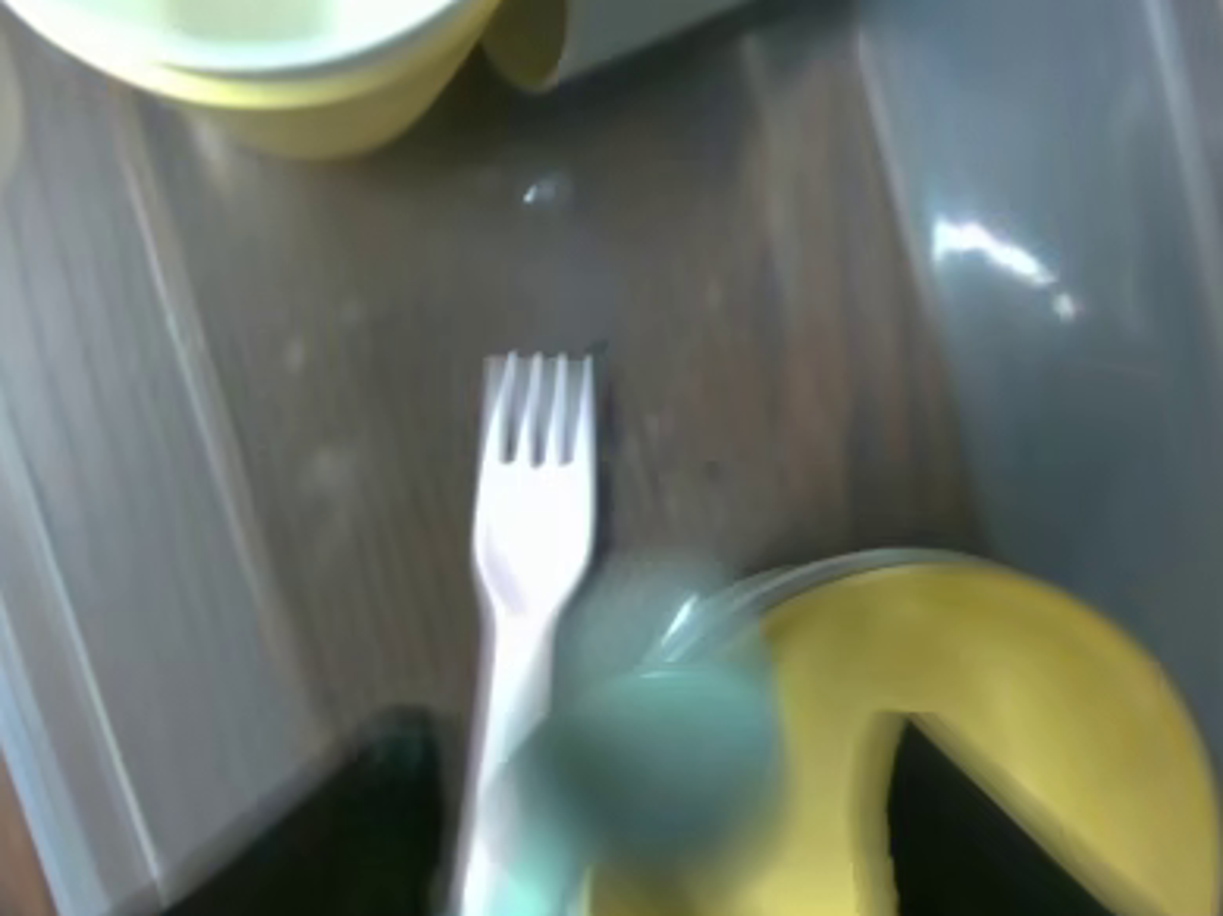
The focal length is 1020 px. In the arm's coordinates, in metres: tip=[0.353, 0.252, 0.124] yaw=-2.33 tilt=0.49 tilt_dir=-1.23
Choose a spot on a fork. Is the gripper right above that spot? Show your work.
Fork: pixel (537, 465)
Spot straight below the gripper: (508, 580)
Gap right in the image ~ 0.006 m
Gap up in the image ~ 0.025 m
Image right, in the arm's axes = (cos(yaw), sin(yaw)) = (cos(-2.33), sin(-2.33)) = (-0.688, -0.725)
Image up, in the arm's axes = (-sin(yaw), cos(yaw)) = (0.725, -0.688)
Move = gap right * image right + gap up * image up = 0.006 * (-0.688, -0.725) + 0.025 * (0.725, -0.688) = (0.014, -0.022) m
Goal = tip + move = (0.353, 0.252) + (0.014, -0.022) = (0.367, 0.230) m
Distance to move = sqrt(0.014**2 + (-0.022)**2) = 0.026 m
Lined up (within 0.02 m)? 0.026 >= 0.02, so no
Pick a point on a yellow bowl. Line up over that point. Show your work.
Yellow bowl: pixel (948, 641)
Spot straight below the gripper: (508, 580)
Gap right in the image ~ 0.074 m
Gap up in the image ~ -0.004 m
Image right, in the arm's axes = (cos(yaw), sin(yaw)) = (cos(-2.33), sin(-2.33)) = (-0.688, -0.725)
Image up, in the arm's axes = (-sin(yaw), cos(yaw)) = (0.725, -0.688)
Move = gap right * image right + gap up * image up = 0.074 * (-0.688, -0.725) + (-0.004) * (0.725, -0.688) = (-0.054, -0.051) m
Goal = tip + move = (0.353, 0.252) + (-0.054, -0.051) = (0.299, 0.201) m
Distance to move = sqrt((-0.054)**2 + (-0.051)**2) = 0.074 m
Lined up to begin with (within 0.02 m)? 0.074 >= 0.02, so no
